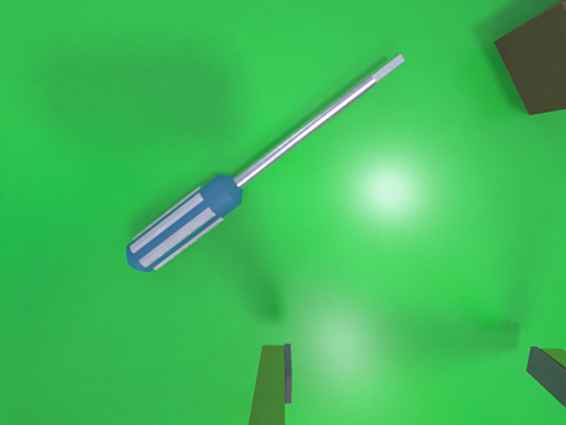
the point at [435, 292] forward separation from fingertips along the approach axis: 13 millimetres
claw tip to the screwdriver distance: 76 millimetres
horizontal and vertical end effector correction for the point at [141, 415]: left 91 millimetres, down 33 millimetres
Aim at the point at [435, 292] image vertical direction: up
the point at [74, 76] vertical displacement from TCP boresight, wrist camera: up 85 millimetres
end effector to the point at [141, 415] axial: 13 millimetres
